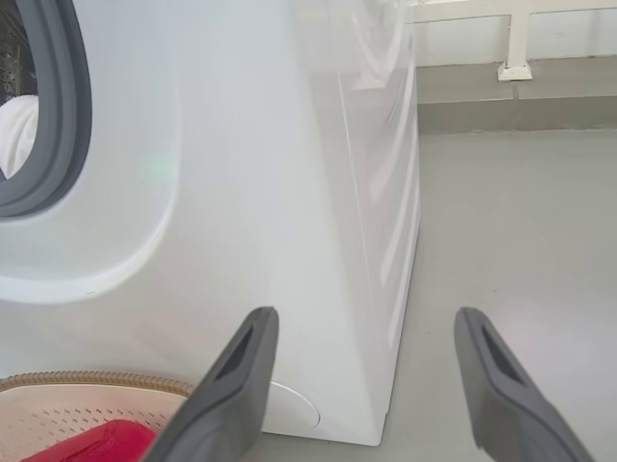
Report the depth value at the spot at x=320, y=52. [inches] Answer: Roughly 9.6 inches.
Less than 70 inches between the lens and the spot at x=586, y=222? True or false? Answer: True.
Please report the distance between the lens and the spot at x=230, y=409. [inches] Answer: Roughly 3.0 inches.
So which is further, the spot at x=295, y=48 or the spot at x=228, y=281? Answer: The spot at x=228, y=281.
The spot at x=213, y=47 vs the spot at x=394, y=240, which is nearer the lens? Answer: The spot at x=213, y=47.
